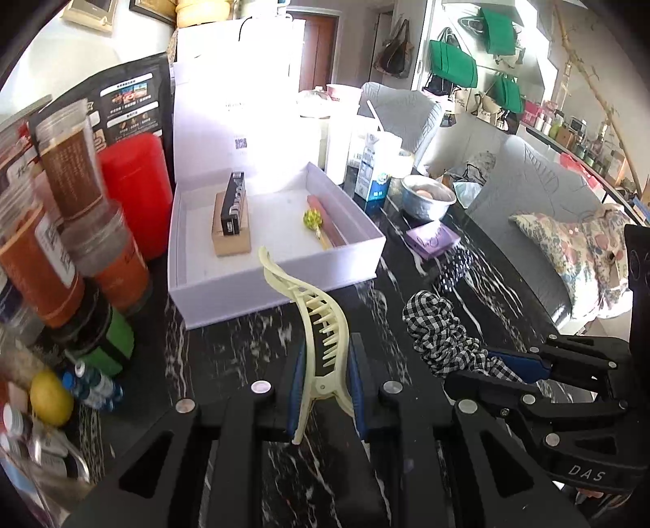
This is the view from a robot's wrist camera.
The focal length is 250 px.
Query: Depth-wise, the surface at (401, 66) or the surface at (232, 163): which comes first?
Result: The surface at (232, 163)
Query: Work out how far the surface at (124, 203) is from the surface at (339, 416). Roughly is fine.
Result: 307 millimetres
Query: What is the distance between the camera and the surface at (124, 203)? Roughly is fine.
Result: 202 millimetres
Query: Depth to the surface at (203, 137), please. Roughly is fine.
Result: 324 millimetres
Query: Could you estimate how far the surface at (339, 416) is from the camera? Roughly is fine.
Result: 186 millimetres
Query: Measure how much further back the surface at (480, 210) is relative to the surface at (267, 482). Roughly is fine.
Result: 417 millimetres
